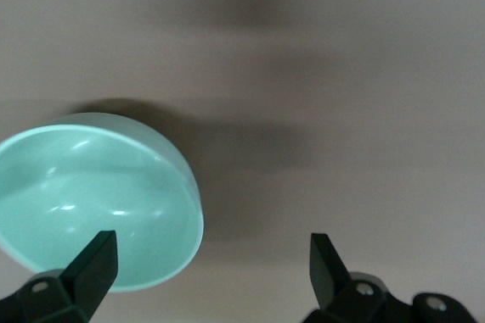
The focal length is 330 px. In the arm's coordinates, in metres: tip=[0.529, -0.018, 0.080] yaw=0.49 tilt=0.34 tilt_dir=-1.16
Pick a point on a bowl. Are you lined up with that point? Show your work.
Bowl: pixel (80, 175)
Spot straight below the gripper: (225, 151)
Error right in the image ≈ -0.106 m
Error up in the image ≈ -0.014 m
Image right, in the arm's axes = (cos(yaw), sin(yaw)) = (cos(0.49), sin(0.49)) = (0.882, 0.471)
Image up, in the arm's axes = (-sin(yaw), cos(yaw)) = (-0.471, 0.882)
Move = error right × image right + error up × image up = -0.106 × (0.882, 0.471) + (-0.014) × (-0.471, 0.882) = (-0.087, -0.062) m
Target = tip + move = (0.529, -0.018) + (-0.087, -0.062) = (0.442, -0.080) m
Distance to move = √((-0.087)² + (-0.062)²) = 0.107 m
Lined up (within 0.02 m)? 0.107 ≥ 0.02, so no
